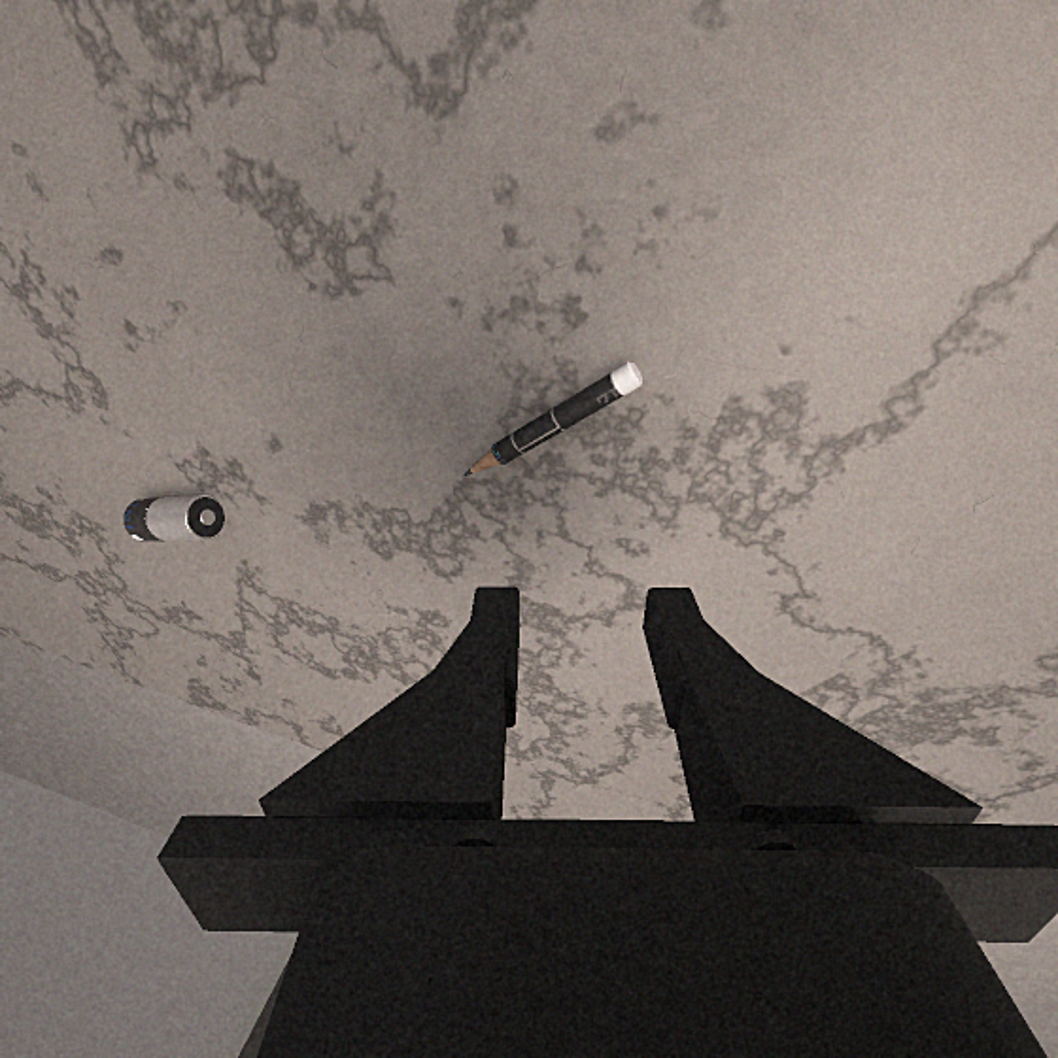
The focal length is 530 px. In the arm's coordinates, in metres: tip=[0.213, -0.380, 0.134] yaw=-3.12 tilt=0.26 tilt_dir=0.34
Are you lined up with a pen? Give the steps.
Pen: at (562, 416)
Spot straight below the gripper: (636, 405)
Error right in the picture ≈ -0.029 m
Error up in the picture ≈ -0.003 m
Picture right, in the arm's axes = (cos(yaw), sin(yaw)) = (cos(-3.12), sin(-3.12)) = (-1.000, -0.022)
Picture up, in the arm's axes = (-sin(yaw), cos(yaw)) = (0.022, -1.000)
Move = error right · picture right + error up · picture up = -0.029 · (-1.000, -0.022) + (-0.003) · (0.022, -1.000) = (0.029, 0.004) m
Goal = tip + move = (0.213, -0.380) + (0.029, 0.004) = (0.242, -0.376) m
Distance to move = √(0.029² + 0.004²) = 0.029 m
Lined up (within 0.02 m)? 0.029 ≥ 0.02, so no
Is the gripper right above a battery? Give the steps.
Battery: at (174, 518)
Spot straight below the gripper: (636, 405)
Error right in the picture ≈ -0.244 m
Error up in the picture ≈ -0.080 m
Picture right, in the arm's axes = (cos(yaw), sin(yaw)) = (cos(-3.12), sin(-3.12)) = (-1.000, -0.022)
Picture up, in the arm's axes = (-sin(yaw), cos(yaw)) = (0.022, -1.000)
Move = error right · picture right + error up · picture up = -0.244 · (-1.000, -0.022) + (-0.080) · (0.022, -1.000) = (0.242, 0.085) m
Goal = tip + move = (0.213, -0.380) + (0.242, 0.085) = (0.455, -0.295) m
Distance to move = √(0.242² + 0.085²) = 0.256 m
Lined up (within 0.02 m)? 0.256 ≥ 0.02, so no
